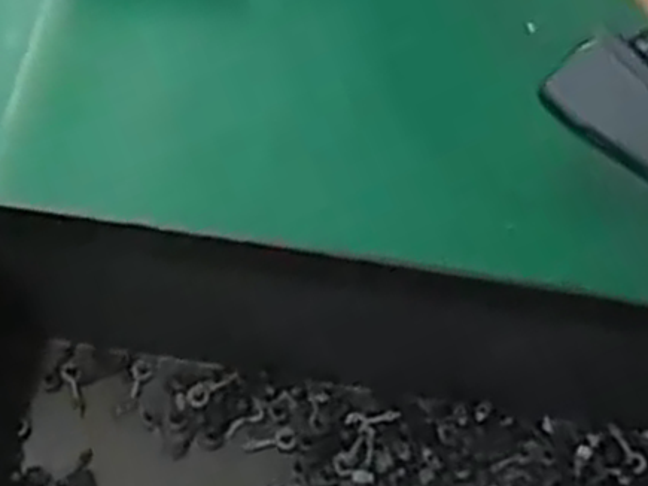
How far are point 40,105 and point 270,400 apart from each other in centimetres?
14.8

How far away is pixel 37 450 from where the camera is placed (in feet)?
1.062

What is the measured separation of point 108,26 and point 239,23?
0.057 metres

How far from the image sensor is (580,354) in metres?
0.371

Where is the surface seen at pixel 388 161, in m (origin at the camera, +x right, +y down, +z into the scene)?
(0.026, -0.034, 0.453)

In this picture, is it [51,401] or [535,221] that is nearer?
[51,401]

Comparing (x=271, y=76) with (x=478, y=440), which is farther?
(x=271, y=76)

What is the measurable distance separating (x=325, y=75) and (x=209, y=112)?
0.170 ft

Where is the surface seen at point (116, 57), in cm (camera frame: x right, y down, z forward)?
(-8.3, -7.4, 42.3)

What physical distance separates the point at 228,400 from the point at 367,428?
4.4cm

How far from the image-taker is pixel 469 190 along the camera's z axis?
0.451 meters

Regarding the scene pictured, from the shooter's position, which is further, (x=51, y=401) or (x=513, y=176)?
(x=513, y=176)

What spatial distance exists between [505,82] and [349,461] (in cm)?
18.5

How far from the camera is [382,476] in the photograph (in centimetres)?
34.3

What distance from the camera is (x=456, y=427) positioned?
35.4cm

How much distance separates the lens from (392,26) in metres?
0.454

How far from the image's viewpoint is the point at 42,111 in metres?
0.404

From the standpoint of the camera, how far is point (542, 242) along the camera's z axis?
0.436 metres

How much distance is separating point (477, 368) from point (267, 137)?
0.132m

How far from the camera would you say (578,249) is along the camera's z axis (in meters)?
0.431

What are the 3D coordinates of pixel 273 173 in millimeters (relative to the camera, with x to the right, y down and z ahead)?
(-21, -29, 443)
